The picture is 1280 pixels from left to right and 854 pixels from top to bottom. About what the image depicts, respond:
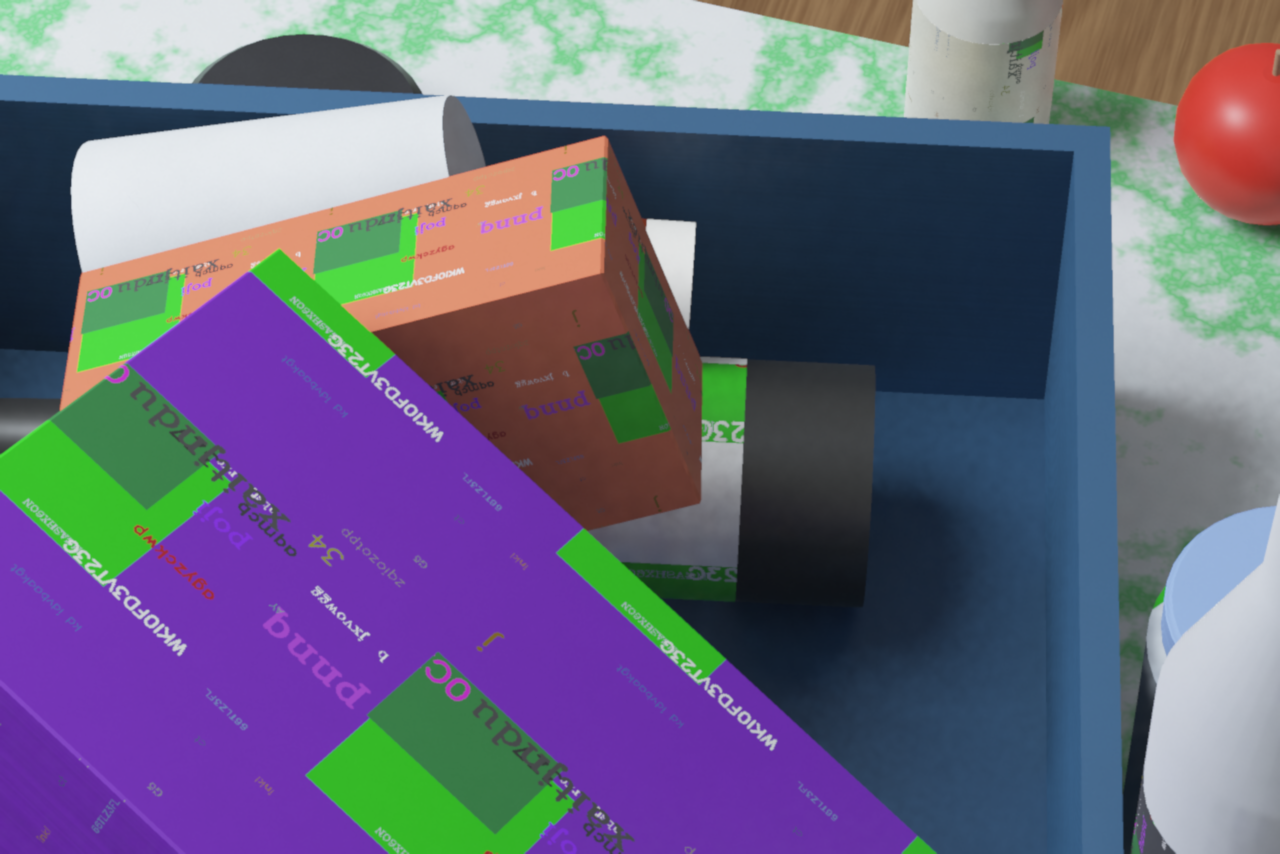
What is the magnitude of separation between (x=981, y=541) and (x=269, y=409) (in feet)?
1.090

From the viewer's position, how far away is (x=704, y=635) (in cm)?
162.2

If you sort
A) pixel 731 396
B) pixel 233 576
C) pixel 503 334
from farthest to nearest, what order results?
1. pixel 731 396
2. pixel 503 334
3. pixel 233 576

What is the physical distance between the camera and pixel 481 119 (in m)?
1.606

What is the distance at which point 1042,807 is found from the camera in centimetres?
158.1

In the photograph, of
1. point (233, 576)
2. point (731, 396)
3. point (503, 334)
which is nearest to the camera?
point (233, 576)

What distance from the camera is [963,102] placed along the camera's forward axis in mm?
1731

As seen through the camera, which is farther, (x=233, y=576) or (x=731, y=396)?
(x=731, y=396)

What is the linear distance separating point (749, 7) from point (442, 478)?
132.0 cm

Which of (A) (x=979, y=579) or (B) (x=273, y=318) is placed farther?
(A) (x=979, y=579)

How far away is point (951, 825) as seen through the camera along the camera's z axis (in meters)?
1.575

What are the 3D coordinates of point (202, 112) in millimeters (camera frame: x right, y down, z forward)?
(-137, -98, 1607)

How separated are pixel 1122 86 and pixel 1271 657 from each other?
136.2 cm

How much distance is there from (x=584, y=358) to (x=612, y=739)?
13.5 centimetres

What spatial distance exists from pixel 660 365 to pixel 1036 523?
21.0 cm

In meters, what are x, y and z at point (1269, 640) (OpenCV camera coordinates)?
(0.163, 0.055, 1.334)

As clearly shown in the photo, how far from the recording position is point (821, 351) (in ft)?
5.504

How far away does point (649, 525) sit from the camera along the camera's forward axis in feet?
5.184

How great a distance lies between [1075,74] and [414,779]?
1397 millimetres

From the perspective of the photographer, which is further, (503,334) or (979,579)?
(979,579)

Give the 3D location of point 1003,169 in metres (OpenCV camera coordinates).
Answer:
(0.114, -0.080, 1.610)

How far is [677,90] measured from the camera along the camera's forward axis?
1.785m

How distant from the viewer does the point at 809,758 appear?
4.631 feet
